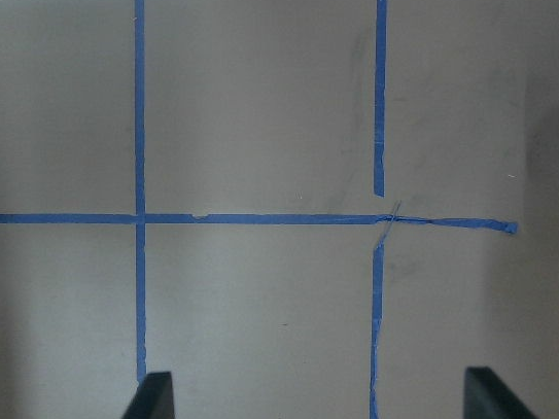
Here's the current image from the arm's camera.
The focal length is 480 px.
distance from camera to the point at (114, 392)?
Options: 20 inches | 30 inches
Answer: 20 inches
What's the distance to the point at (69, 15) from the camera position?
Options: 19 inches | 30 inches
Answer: 19 inches
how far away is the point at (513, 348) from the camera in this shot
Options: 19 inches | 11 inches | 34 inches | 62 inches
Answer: 19 inches
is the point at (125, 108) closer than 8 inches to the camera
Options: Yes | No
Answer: No
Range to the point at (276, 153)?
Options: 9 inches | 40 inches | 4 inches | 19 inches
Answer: 19 inches
